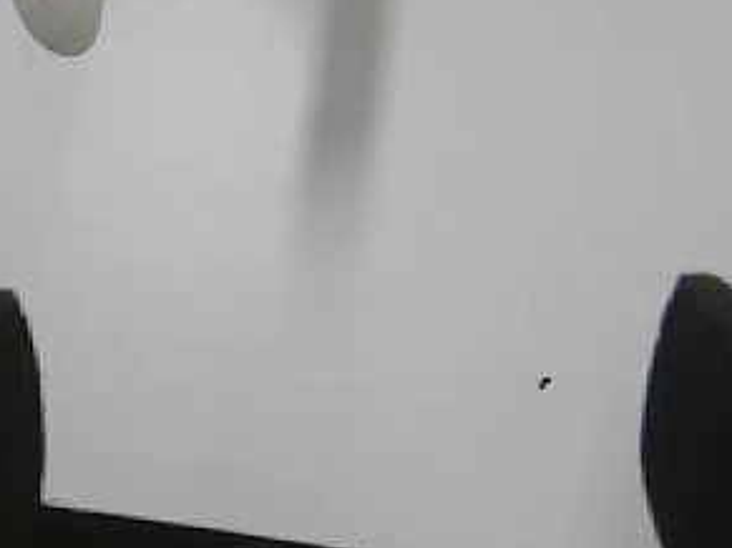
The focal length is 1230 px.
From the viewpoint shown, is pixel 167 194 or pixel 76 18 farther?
pixel 167 194

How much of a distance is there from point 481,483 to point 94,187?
0.482ft

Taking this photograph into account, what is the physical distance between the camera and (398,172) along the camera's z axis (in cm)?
37.2

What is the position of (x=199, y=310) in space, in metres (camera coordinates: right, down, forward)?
(-0.050, 0.011, 0.377)

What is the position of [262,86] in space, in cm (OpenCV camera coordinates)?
(-3.2, -5.8, 37.8)

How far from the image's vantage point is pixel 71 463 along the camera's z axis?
37.8cm

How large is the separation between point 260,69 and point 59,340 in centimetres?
10.3

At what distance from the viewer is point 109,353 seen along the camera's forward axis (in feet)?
1.243

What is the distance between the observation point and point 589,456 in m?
0.363

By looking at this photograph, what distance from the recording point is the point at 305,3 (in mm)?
378

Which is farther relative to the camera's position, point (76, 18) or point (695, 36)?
point (695, 36)

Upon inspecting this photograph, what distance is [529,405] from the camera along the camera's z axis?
0.365 meters

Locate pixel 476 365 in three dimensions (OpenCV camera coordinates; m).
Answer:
(0.032, 0.027, 0.367)

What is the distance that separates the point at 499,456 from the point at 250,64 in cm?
14.0

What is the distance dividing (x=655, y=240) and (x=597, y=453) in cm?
6.4

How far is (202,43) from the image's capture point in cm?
38.1

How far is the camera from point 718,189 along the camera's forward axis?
0.362m

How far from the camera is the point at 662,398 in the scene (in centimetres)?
12.0

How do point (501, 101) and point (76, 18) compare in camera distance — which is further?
point (501, 101)

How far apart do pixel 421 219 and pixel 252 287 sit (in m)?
0.055

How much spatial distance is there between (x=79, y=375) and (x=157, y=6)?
11.7 cm
